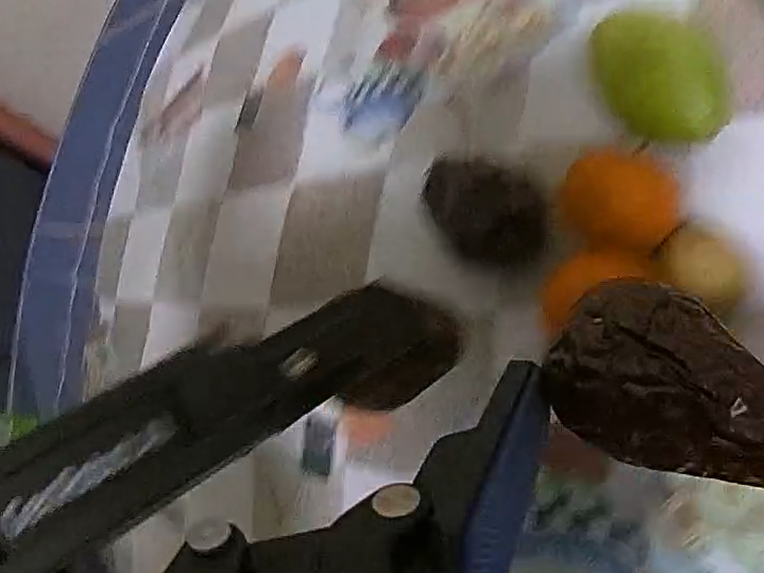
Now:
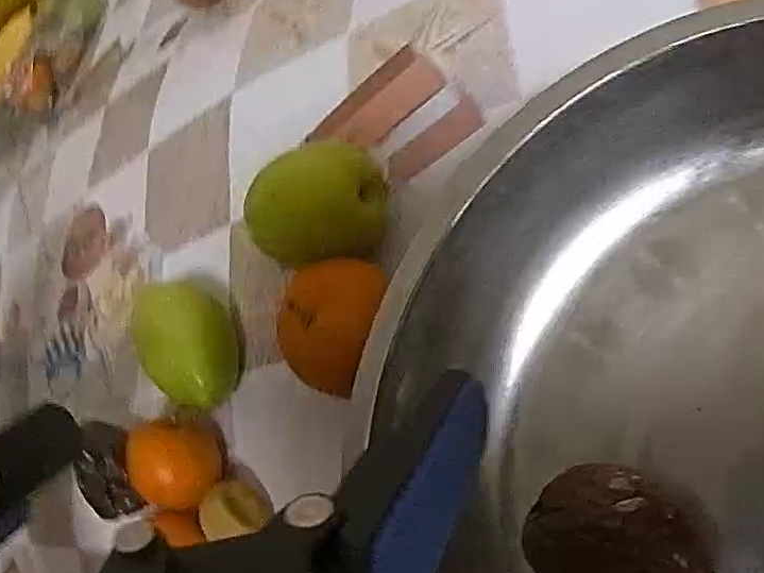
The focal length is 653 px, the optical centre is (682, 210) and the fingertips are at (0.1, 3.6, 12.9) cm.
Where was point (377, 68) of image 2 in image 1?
out of view
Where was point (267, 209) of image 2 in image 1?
out of view
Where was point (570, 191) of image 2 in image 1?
out of view
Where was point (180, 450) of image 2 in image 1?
[652, 182]
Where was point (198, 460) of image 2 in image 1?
[668, 196]
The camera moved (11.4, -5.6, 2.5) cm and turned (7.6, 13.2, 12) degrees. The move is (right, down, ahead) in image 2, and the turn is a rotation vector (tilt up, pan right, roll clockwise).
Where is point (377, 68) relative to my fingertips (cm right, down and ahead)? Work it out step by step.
Same point in image 1: out of view, so can't triangulate
Depth by eye: about 22.1 cm
Right of the camera: about -11.4 cm
Down from the camera: about -5.3 cm
Offset = (right, down, depth) - fingertips = (-11.4, -5.3, 22.1) - (0.1, 3.6, 12.9) = (-11.5, -8.9, 9.2) cm
Between the fingers? no
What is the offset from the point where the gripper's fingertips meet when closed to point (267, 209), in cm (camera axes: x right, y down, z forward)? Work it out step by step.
Same point in image 1: out of view, so can't triangulate
Depth by eye: about 17.0 cm
Right of the camera: about -12.6 cm
Down from the camera: about 0.0 cm
Offset = (right, down, depth) - fingertips = (-12.6, 0.0, 17.0) - (0.1, 3.6, 12.9) = (-12.7, -3.6, 4.1) cm
Between the fingers? no
